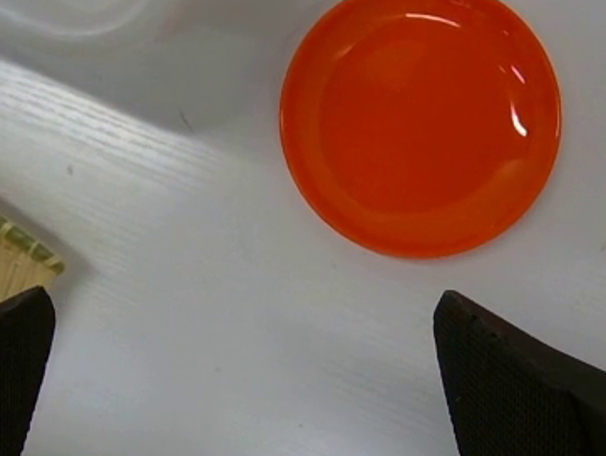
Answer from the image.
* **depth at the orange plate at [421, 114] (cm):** 36.5
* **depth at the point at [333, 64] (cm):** 36.1
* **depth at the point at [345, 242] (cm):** 37.1
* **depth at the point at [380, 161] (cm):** 36.5
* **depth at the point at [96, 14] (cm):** 36.1
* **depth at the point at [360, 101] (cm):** 36.4
